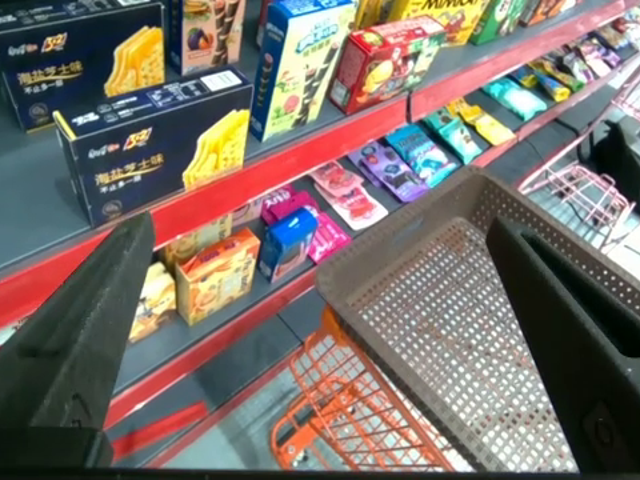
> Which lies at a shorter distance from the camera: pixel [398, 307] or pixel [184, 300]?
Pixel [398, 307].
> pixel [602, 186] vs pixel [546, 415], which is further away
Pixel [602, 186].
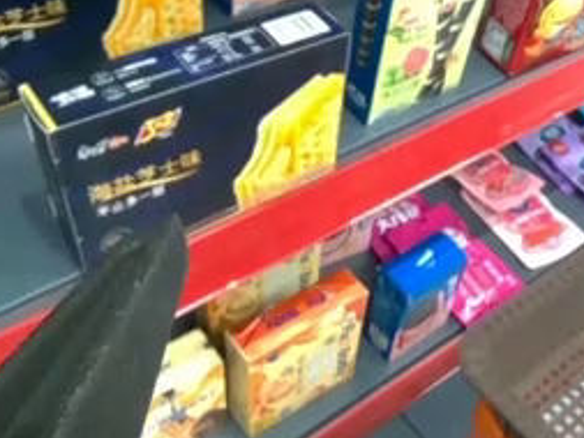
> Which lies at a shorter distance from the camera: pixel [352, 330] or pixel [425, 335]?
Pixel [352, 330].
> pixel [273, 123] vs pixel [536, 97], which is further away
Pixel [536, 97].
